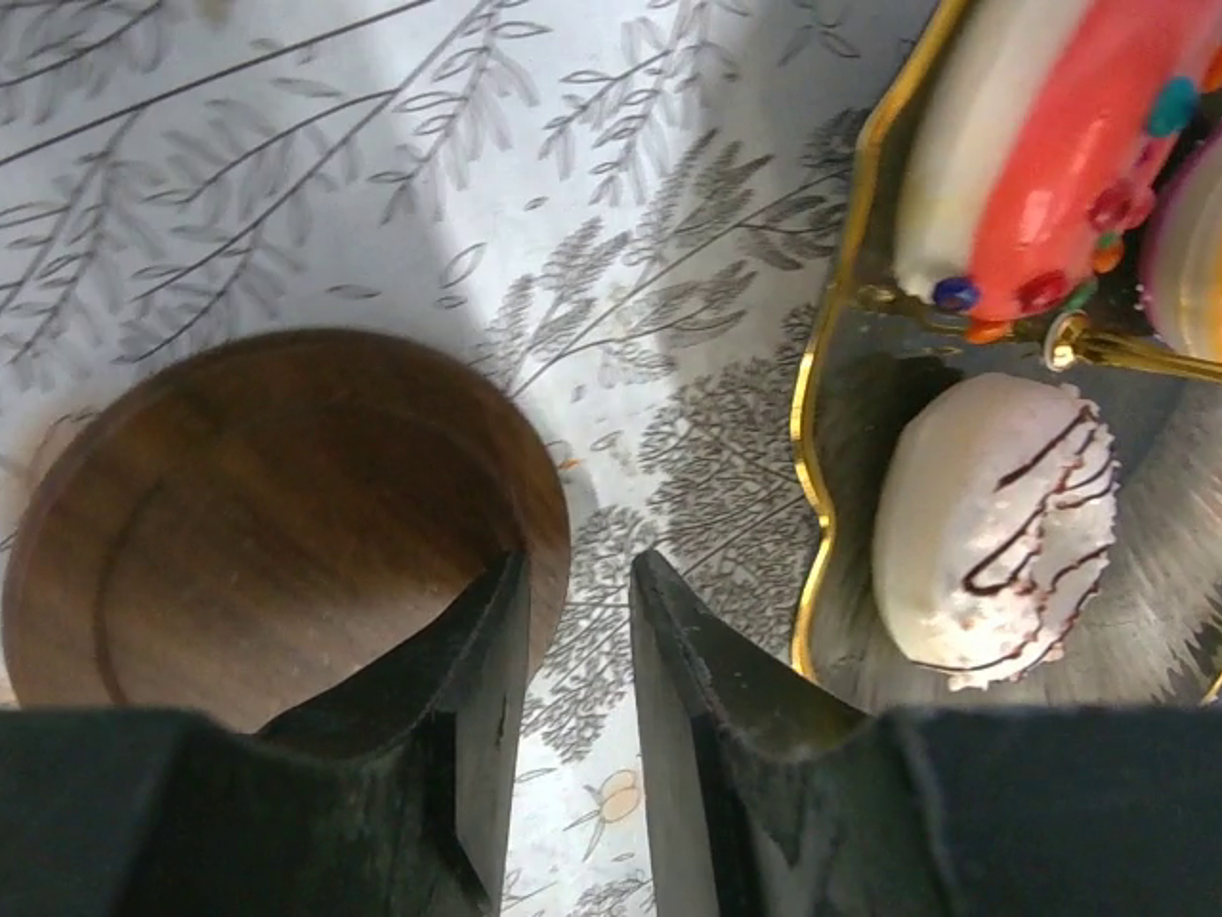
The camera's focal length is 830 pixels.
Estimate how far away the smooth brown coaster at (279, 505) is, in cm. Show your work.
Real size ≈ 8.6 cm
Edge pixels: (4, 589), (552, 467)
Size in pixels = sqrt((552 - 4)^2 + (589 - 467)^2) = 561 px
Depth = focal length * real size / size in pixels = 830 * 8.6 / 561 = 12.7 cm
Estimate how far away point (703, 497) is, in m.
0.176
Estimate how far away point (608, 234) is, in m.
0.145
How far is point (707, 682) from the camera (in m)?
0.086
